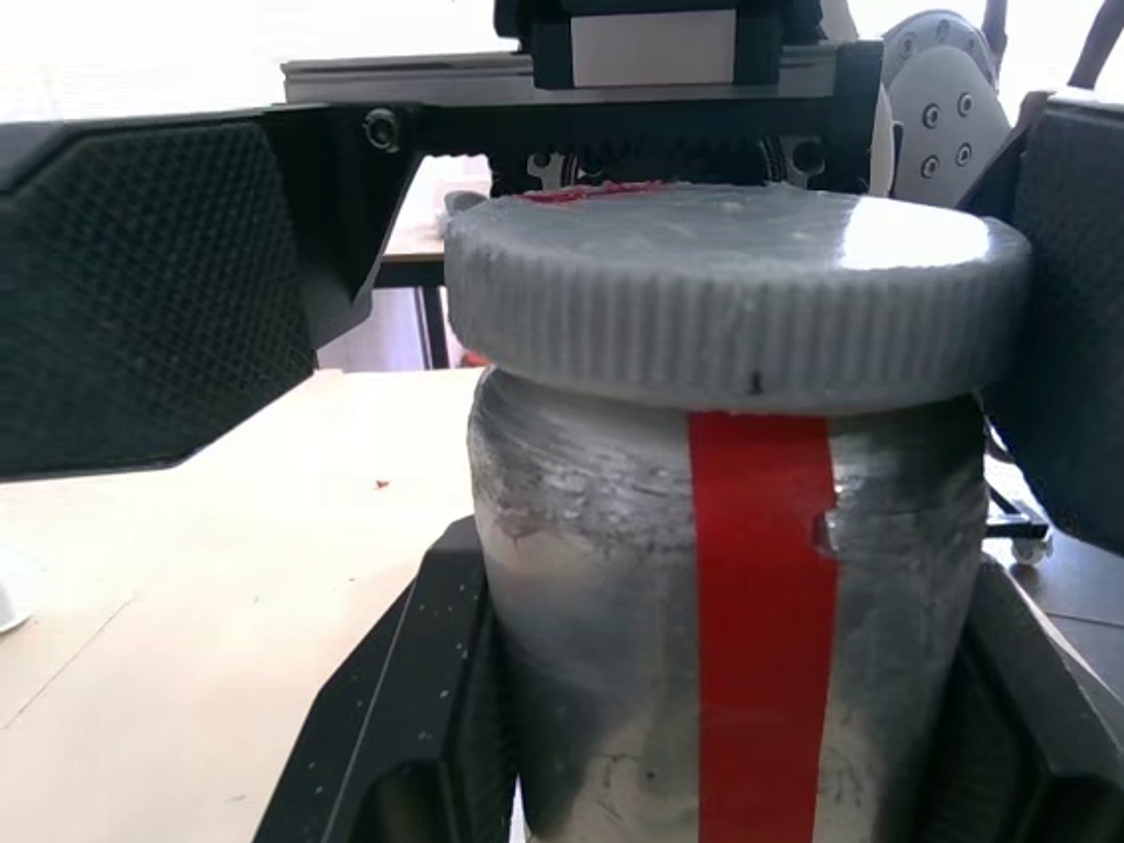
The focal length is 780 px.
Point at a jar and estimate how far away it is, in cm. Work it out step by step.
Position in the image: (736, 697)
Edges: (486, 569), (976, 569)
Size in the image = 976 - 486 = 490 px
True size ≈ 4.1 cm
Depth = focal length × true size / size in the image = 780 × 4.1 / 490 = 6.5 cm
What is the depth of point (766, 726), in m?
0.061
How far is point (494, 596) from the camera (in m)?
0.070
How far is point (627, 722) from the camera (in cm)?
6.3
